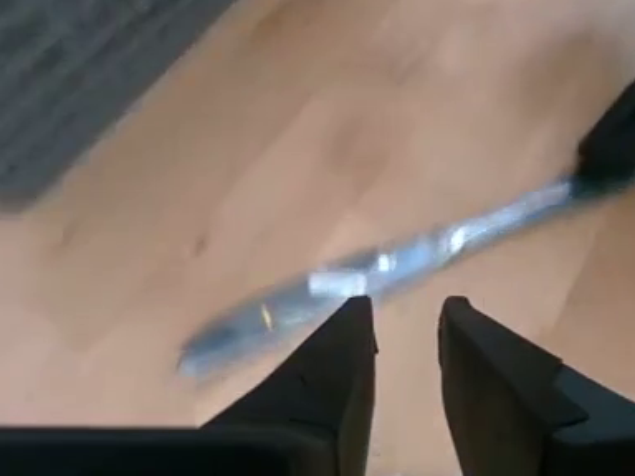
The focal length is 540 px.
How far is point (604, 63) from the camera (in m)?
0.276
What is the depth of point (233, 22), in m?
0.258
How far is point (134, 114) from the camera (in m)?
0.229
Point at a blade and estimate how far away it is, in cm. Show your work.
Location: (374, 273)
Endpoints: (181, 357), (584, 180)
Apparent span = sqrt((584 - 181)^2 + (357 - 180)^2) = 440 px
Real span ≈ 18.4 cm
Distance = focal length * real span / apparent span = 540 * 18.4 / 440 = 22.6 cm
